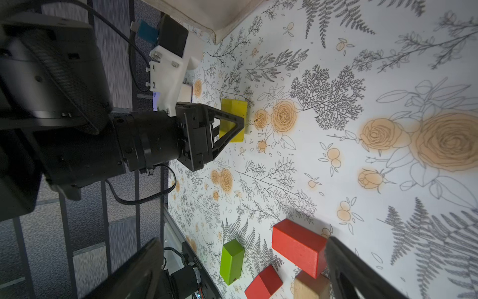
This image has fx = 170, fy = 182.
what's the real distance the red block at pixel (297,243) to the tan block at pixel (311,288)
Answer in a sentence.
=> They're about 4.4 centimeters apart.
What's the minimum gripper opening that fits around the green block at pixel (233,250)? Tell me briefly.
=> The green block at pixel (233,250): about 4.0 centimeters.
